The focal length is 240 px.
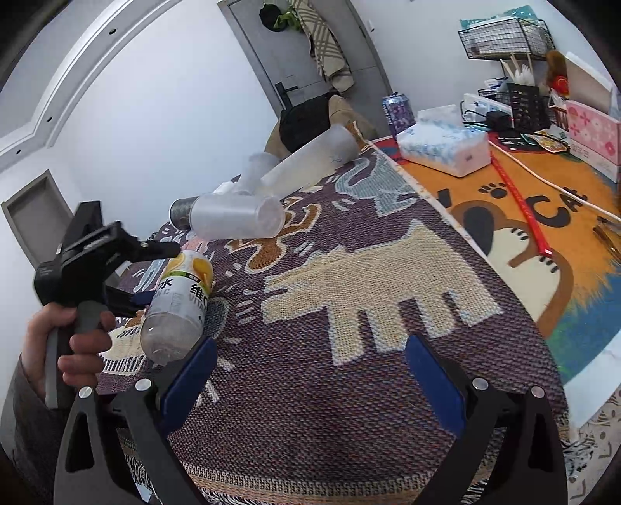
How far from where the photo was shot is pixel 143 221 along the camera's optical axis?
1970mm

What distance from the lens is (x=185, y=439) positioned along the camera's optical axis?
0.453ft

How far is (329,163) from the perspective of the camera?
0.430 meters

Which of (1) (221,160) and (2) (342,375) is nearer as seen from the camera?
(2) (342,375)

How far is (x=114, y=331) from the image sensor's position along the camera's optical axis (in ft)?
1.097

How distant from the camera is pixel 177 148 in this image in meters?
1.588

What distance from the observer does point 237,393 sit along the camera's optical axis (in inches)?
6.38

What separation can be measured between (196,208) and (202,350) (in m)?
0.332

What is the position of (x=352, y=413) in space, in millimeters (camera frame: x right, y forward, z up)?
(25, 122, -89)

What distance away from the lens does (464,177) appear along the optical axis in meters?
0.268

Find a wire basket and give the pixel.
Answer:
(504, 35)

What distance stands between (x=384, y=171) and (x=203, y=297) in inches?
12.45

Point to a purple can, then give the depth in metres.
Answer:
(397,110), 0.406 metres

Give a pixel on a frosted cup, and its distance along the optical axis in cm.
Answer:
[241,216], 31.8 cm

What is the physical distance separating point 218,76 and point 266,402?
6.553 ft

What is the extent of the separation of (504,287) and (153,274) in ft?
1.929

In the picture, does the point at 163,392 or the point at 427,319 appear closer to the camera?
the point at 163,392

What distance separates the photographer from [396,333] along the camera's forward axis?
15.2cm

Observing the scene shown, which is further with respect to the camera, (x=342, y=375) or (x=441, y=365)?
(x=342, y=375)

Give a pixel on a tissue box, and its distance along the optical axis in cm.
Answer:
(443,145), 26.0 cm

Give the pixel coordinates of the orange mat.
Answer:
[543, 217]

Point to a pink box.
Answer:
(592, 124)

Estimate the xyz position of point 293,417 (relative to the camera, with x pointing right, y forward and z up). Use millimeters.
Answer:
(-11, 134, -99)
